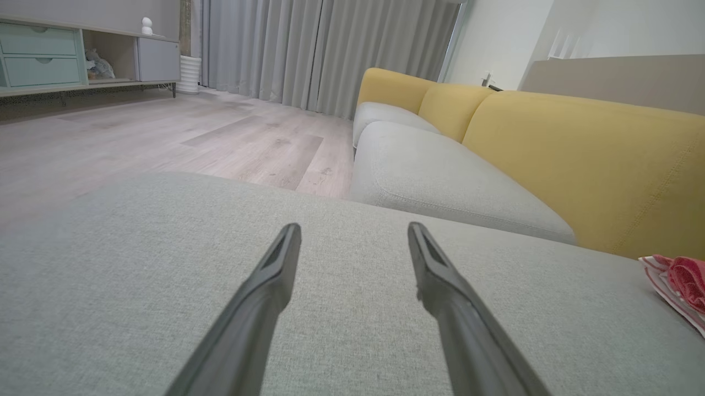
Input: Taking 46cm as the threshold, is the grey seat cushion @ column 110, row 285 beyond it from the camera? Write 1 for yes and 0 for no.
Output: 0
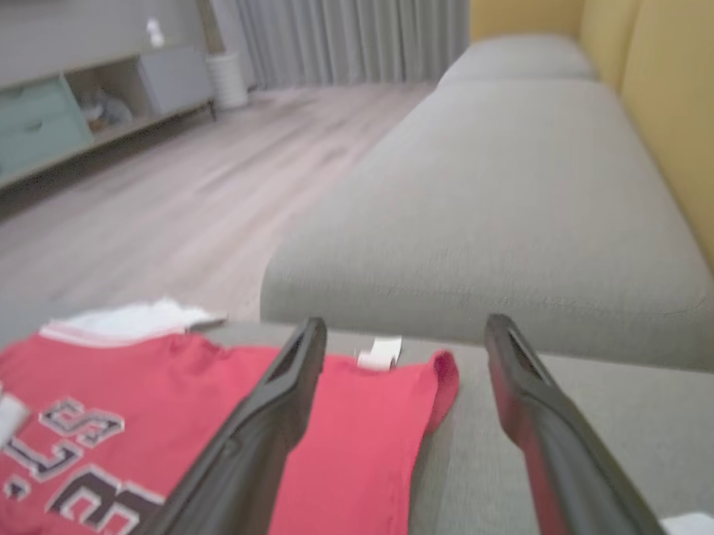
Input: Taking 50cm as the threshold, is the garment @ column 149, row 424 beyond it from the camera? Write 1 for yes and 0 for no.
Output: 0
